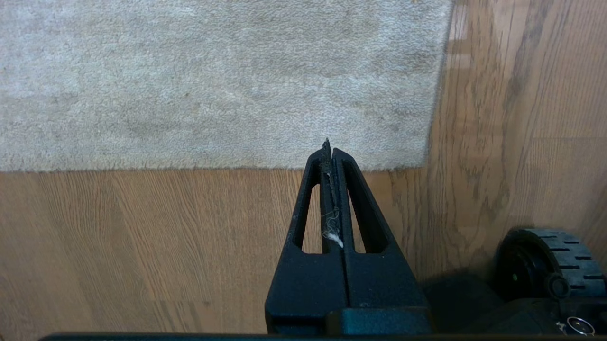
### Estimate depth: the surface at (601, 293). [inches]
15.2in

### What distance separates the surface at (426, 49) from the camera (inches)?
15.3in

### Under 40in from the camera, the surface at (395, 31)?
Yes

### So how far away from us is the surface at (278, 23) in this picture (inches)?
15.3in

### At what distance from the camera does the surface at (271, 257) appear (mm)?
554mm

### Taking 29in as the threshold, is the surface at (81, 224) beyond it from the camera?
No

